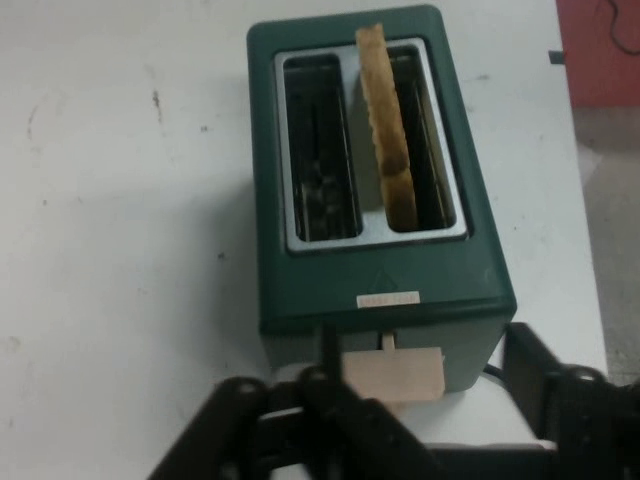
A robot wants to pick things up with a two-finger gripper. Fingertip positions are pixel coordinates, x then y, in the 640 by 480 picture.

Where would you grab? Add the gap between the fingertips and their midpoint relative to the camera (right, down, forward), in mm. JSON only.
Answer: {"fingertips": [[339, 123], [410, 111]], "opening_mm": 38, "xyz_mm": [28, -64, 317]}

